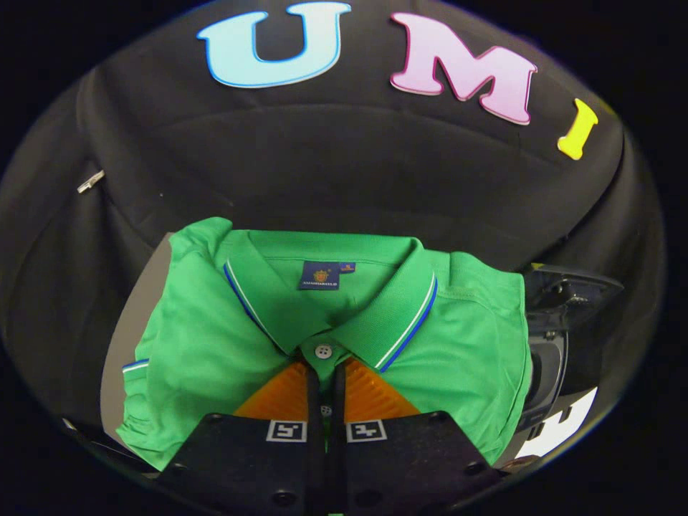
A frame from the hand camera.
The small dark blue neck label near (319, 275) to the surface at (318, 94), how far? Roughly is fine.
Somewhere around 18in.
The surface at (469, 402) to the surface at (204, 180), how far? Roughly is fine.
Somewhere around 30in.
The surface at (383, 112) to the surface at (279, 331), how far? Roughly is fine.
Somewhere around 21in.
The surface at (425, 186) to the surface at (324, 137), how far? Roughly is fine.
Somewhere around 12in.
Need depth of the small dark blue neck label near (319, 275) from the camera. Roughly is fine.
7in, roughly.
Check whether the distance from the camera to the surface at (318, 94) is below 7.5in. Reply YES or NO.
NO
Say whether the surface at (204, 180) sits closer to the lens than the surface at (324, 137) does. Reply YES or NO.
NO
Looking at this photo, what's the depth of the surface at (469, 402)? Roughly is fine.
I'd estimate 4in.
